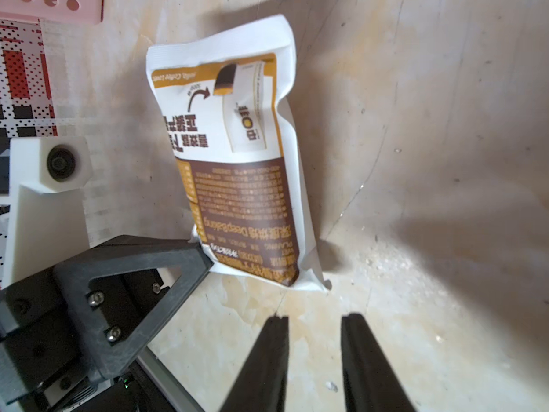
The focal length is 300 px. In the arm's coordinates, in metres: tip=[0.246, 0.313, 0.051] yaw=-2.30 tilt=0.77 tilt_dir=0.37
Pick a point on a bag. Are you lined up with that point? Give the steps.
Bag: at (247, 167)
Going straight down, the gripper lands at: (378, 285)
Offset right in the picture ≈ -0.040 m
Offset up in the picture ≈ 0.048 m
Picture right, in the arm's axes = (cos(yaw), sin(yaw)) = (cos(-2.30), sin(-2.30)) = (-0.666, -0.746)
Picture up, in the arm's axes = (-sin(yaw), cos(yaw)) = (0.746, -0.666)
Move = offset right · picture right + offset up · picture up = -0.040 · (-0.666, -0.746) + 0.048 · (0.746, -0.666) = (0.062, -0.002) m
New position = tip + move = (0.246, 0.313) + (0.062, -0.002) = (0.308, 0.311) m
Length of the move = √(0.062² + (-0.002)²) = 0.062 m
Lined up (within 0.02 m)? 0.062 ≥ 0.02, so no
